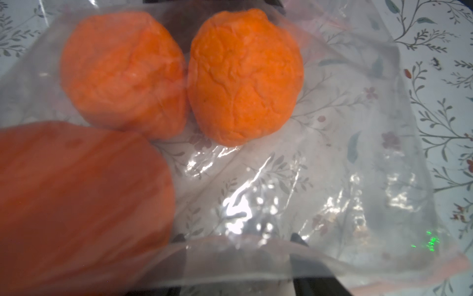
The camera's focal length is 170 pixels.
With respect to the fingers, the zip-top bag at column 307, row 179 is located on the right.
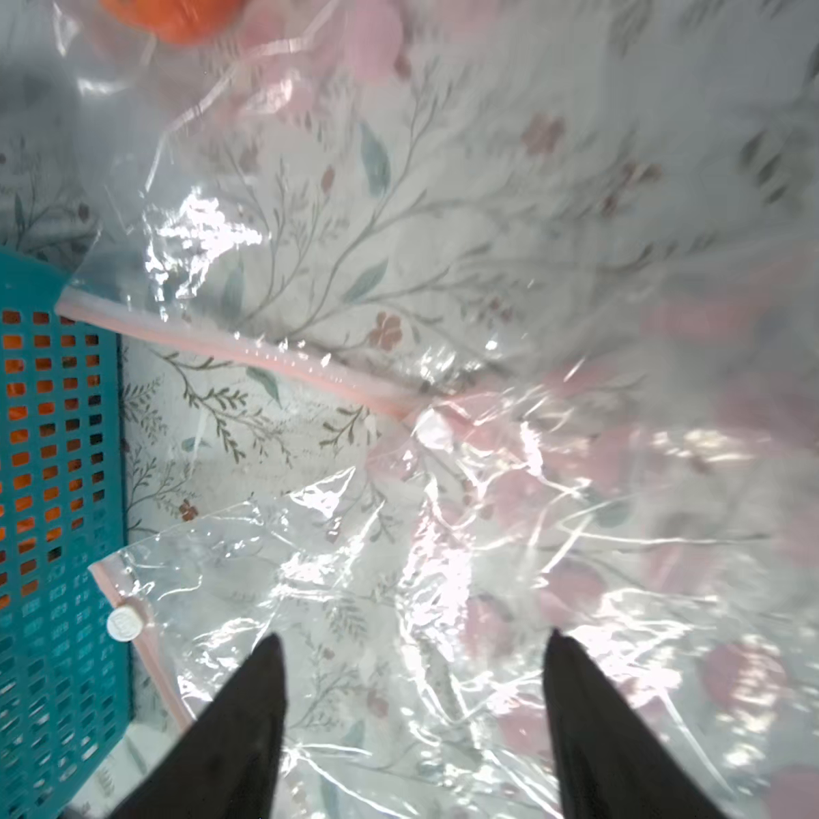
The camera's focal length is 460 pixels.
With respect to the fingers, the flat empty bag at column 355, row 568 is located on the left.
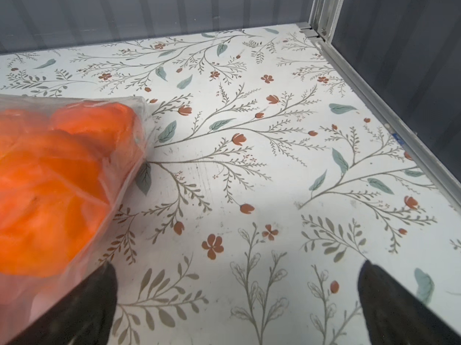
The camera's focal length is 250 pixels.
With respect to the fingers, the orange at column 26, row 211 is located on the left.
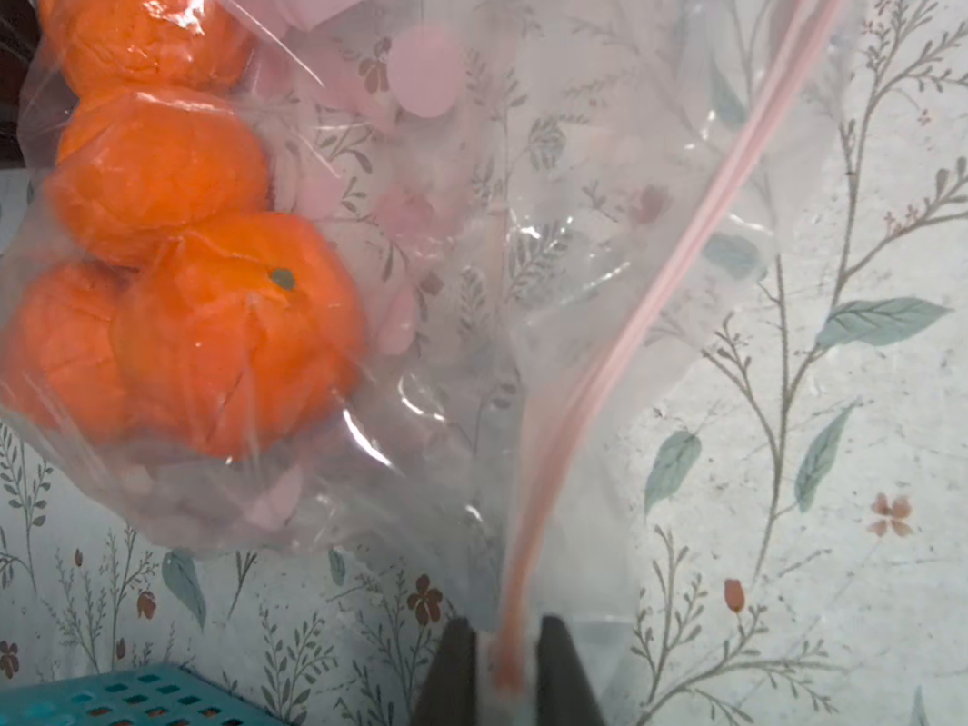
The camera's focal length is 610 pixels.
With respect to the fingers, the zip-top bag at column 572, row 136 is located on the right.
